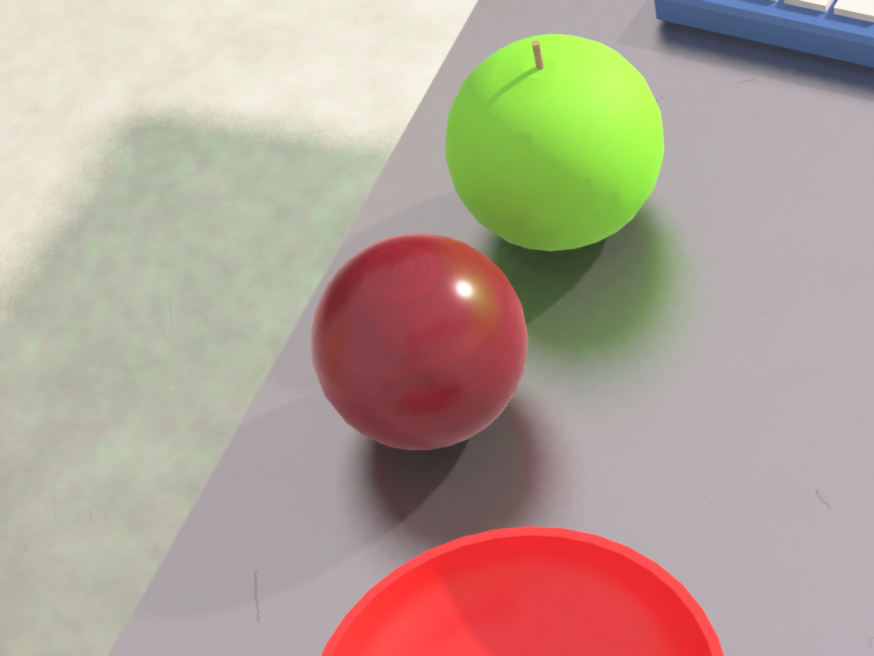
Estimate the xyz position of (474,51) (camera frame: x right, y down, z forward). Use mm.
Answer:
(14, -104, 756)

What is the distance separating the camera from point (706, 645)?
53.8cm

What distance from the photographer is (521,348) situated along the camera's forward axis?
0.606 m

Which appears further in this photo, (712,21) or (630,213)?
(712,21)

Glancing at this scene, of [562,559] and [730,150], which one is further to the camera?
[730,150]

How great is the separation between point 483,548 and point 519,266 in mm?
136

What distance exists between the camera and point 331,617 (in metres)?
0.597

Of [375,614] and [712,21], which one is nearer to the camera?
[375,614]

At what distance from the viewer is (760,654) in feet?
1.847

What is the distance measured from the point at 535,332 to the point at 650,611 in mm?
128

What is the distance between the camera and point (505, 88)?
641 mm

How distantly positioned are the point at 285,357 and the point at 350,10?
4.036ft

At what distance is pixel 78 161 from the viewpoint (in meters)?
1.790

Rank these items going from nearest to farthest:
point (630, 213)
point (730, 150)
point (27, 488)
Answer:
point (630, 213), point (730, 150), point (27, 488)

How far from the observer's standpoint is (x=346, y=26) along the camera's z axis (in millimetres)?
1847

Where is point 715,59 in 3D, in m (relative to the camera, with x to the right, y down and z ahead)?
(0.101, -0.097, 0.729)

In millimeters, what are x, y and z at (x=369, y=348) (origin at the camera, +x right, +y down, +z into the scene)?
(-20, 6, 588)

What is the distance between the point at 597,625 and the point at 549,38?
199 millimetres

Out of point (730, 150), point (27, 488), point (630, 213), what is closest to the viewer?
point (630, 213)

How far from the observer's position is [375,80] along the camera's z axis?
1.790m

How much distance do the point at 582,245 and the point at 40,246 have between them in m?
1.133

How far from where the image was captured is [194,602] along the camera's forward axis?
24.01 inches

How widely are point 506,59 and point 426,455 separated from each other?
0.131 metres
